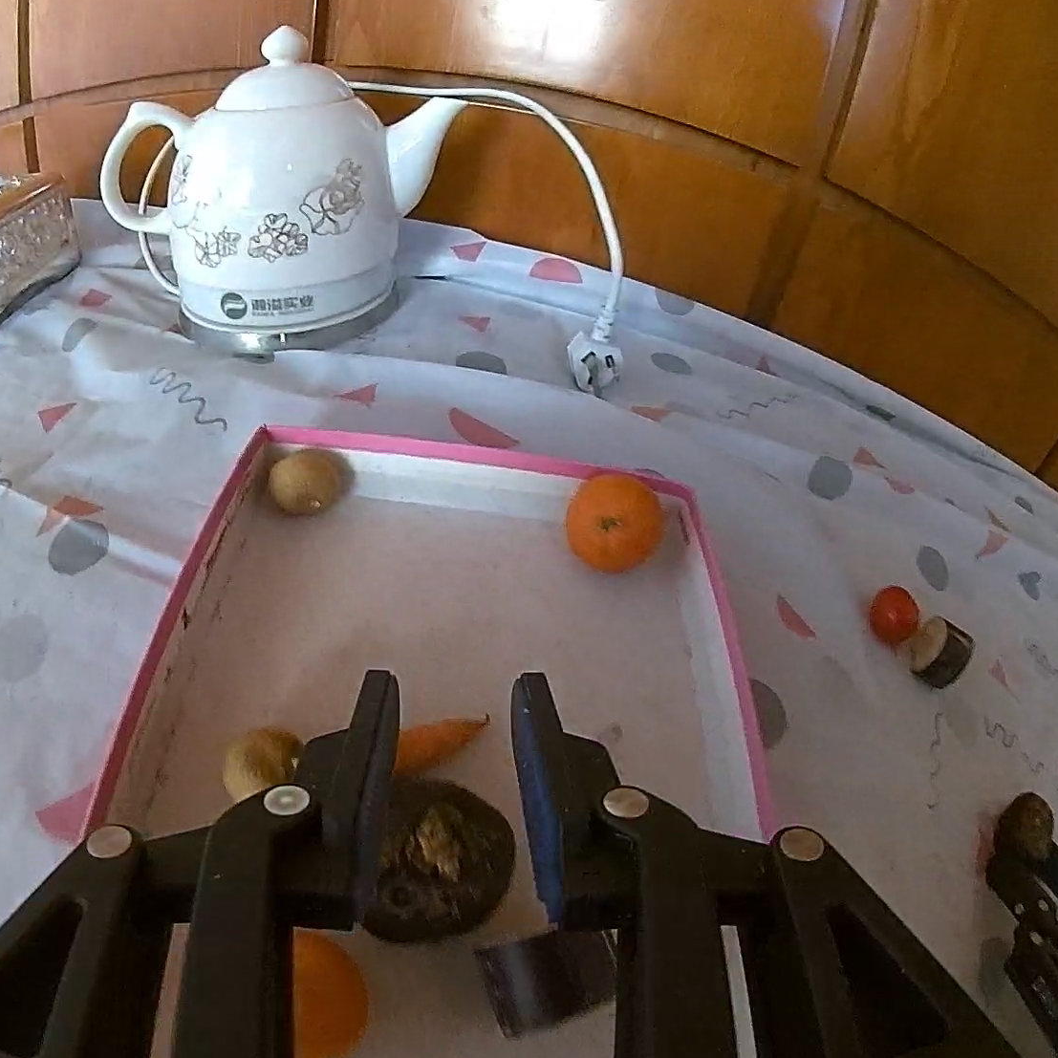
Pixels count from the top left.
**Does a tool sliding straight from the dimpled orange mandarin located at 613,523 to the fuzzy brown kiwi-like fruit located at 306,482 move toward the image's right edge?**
No

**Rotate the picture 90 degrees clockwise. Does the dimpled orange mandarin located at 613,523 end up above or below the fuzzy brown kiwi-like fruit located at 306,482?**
Below

